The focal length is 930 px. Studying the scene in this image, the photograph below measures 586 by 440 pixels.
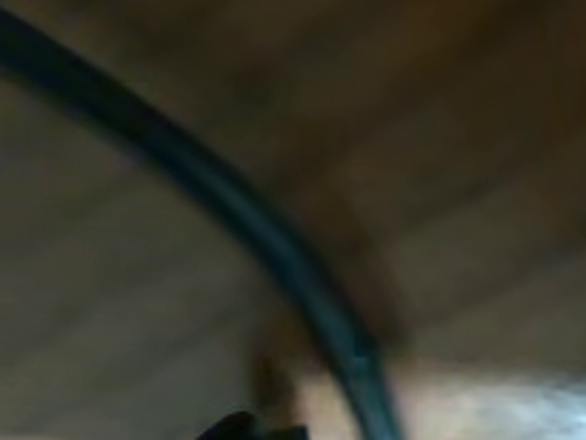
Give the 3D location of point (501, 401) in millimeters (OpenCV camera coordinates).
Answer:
(22, 19, 97)

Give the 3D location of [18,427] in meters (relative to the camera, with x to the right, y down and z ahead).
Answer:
(-0.027, 0.021, 0.110)

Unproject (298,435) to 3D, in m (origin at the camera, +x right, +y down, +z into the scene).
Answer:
(0.001, 0.022, 0.102)

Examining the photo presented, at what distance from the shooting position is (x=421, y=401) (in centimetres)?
9.8

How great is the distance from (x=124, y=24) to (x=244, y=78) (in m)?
0.011

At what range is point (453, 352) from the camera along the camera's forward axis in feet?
0.310

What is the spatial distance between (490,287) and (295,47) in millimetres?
30

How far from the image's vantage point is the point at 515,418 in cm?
9.7

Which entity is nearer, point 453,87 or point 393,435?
point 453,87

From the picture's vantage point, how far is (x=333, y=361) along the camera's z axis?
0.317 ft

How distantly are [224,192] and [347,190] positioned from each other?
11 millimetres

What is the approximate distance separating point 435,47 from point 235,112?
19 mm

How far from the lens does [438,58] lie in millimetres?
79

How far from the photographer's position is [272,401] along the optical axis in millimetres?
102

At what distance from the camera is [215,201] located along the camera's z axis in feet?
0.294

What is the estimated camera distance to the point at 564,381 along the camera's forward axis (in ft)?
0.308

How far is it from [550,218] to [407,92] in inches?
0.71

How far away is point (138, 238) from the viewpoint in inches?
3.71
